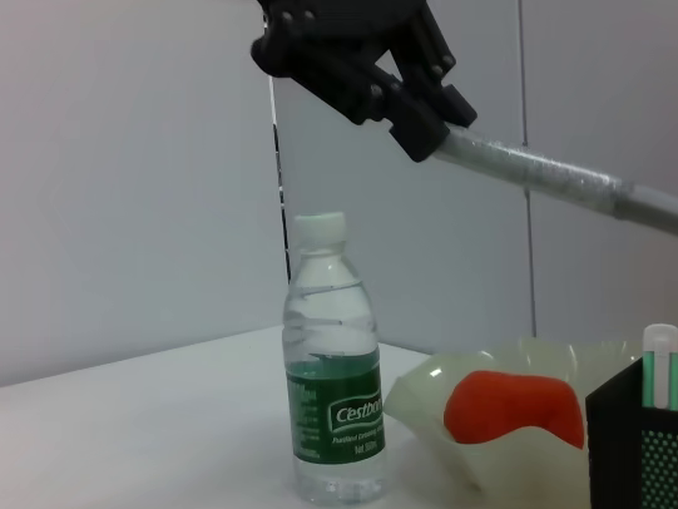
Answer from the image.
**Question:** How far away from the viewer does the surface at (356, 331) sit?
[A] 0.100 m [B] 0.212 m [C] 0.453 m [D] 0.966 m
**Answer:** C

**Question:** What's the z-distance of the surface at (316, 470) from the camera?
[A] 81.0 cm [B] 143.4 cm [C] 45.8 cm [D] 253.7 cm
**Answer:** C

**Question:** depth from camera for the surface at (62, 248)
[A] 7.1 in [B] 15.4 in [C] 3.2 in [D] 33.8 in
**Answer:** D

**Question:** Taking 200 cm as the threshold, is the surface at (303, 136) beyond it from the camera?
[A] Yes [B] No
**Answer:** B

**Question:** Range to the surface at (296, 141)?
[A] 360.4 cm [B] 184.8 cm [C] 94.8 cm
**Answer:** C

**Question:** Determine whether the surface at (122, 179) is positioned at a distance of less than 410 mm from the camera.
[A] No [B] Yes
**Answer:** A

